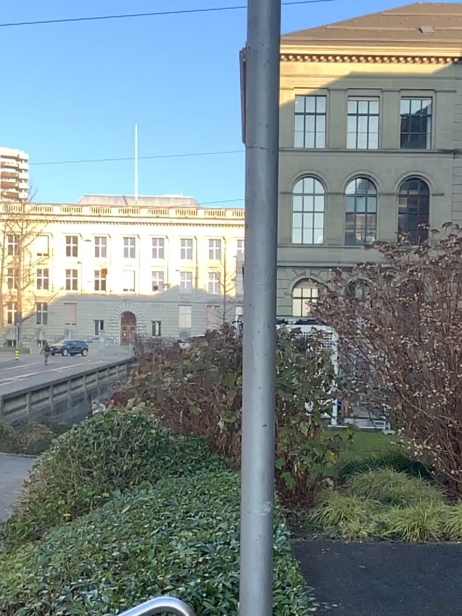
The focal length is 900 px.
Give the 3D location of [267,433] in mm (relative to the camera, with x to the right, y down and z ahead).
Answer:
(122, 422, 2986)

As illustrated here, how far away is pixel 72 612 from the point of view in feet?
13.1

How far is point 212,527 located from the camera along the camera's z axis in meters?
4.92

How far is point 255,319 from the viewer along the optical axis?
9.84ft

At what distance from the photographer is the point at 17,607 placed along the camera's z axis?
4167 millimetres

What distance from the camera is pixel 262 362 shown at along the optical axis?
2966mm

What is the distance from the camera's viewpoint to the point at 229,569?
169 inches

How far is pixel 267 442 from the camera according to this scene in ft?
9.78

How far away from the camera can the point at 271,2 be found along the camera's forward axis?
9.85 ft

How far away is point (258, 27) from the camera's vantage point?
3.00m
